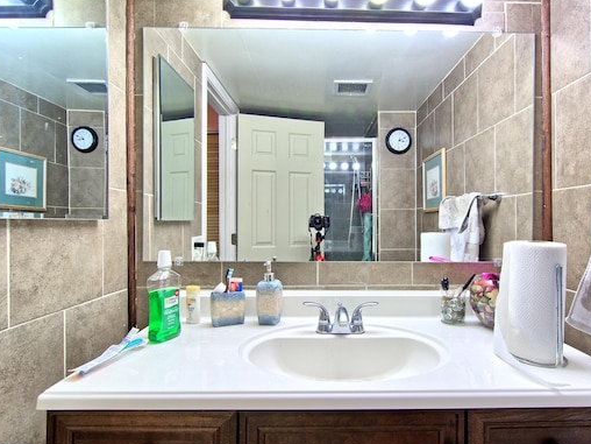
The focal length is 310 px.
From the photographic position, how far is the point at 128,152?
1.12m

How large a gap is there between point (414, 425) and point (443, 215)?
0.72 metres

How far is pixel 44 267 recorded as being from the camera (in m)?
0.80

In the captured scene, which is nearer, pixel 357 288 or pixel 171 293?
pixel 171 293

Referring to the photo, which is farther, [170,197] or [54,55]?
[170,197]

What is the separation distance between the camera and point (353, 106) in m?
1.12

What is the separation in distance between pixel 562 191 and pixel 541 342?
54 cm

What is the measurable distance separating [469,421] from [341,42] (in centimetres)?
115

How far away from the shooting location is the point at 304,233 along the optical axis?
1127 millimetres

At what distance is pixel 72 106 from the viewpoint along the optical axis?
872mm

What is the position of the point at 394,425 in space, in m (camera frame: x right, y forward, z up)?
(0.19, 0.58, -0.39)

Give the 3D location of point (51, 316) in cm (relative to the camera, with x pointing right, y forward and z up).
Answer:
(-58, 82, -23)

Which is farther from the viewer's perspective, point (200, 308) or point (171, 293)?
point (200, 308)

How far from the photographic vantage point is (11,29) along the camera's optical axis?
0.72 m

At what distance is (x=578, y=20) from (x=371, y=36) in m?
0.61

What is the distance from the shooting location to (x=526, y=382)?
0.58 m

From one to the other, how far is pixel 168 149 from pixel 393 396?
105 centimetres

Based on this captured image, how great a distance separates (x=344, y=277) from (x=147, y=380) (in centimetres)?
66

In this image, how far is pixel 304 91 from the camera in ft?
3.74

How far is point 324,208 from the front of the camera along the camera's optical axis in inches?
44.1

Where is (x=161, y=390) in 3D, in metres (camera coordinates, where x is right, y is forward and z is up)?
(-0.25, 0.62, -0.32)
